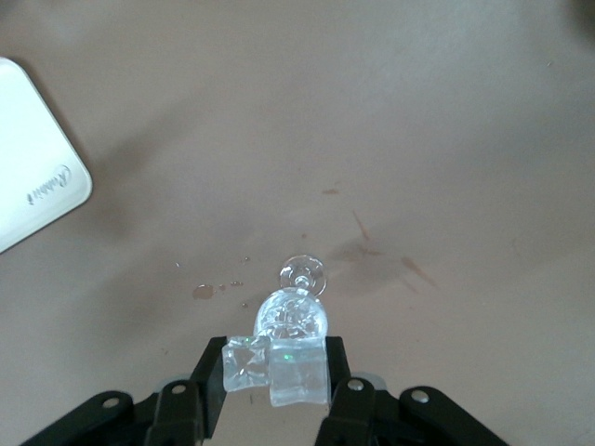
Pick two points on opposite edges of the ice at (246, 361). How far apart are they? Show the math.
Physical size ≈ 2.0 cm
Edge pixels: (246, 336), (246, 387)
Apparent size = 387 − 336 = 51 px
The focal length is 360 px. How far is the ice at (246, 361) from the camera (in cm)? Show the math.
Distance = focal length × physical size / apparent size = 360 × 2.0 / 51 = 14.1 cm
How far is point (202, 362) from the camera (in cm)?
13.3
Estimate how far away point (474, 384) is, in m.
0.543
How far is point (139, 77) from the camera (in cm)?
49.1
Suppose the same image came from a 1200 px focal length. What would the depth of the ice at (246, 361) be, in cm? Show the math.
Distance = focal length × physical size / apparent size = 1200 × 2.0 / 51 = 47.1 cm
